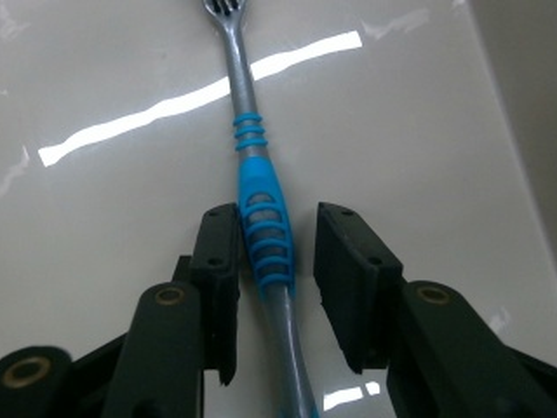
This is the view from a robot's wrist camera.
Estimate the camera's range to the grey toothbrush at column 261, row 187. The camera is 9.2 centimeters from the grey toothbrush at column 261, row 187.
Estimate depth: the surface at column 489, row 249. The camera is 12.1 centimeters from the surface at column 489, row 249.
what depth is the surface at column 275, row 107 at 11.3 centimeters from the camera.
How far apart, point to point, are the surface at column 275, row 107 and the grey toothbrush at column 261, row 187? It comes to 3.3 centimeters.
